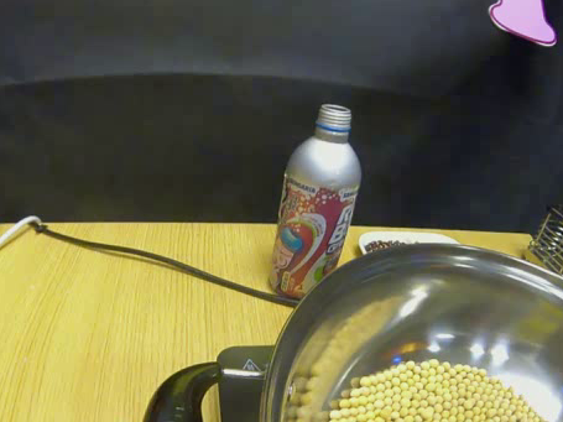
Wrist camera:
Q1. what's the real distance pixel 441,175 to pixel 46,282
[A] 124.4 centimeters
[B] 60.5 centimeters
A1. B

Q2. distance camera pixel 510,353
[A] 4.4 centimeters
[B] 13.1 centimeters
[C] 7.6 centimeters
[D] 22.5 centimeters
A2. D

Q3. Which of pixel 165,225 and pixel 46,282 is at the greater distance from the camera?
[A] pixel 46,282
[B] pixel 165,225
A3. B

Q4. Is pixel 67,352 or pixel 441,175 the nearer one?
[A] pixel 67,352
[B] pixel 441,175
A4. A

Q5. Give the 3D distance separating pixel 165,225 and pixel 312,185.
[A] 20.5 centimeters
[B] 31.3 centimeters
A5. A

Q6. Is pixel 312,185 more remote from the camera than pixel 312,415?
[A] Yes
[B] No
A6. A

Q7. Determine the distance from pixel 312,415 to pixel 67,352.
[A] 38.6 centimeters
[B] 18.7 centimeters
[C] 9.1 centimeters
[D] 4.4 centimeters
A7. B

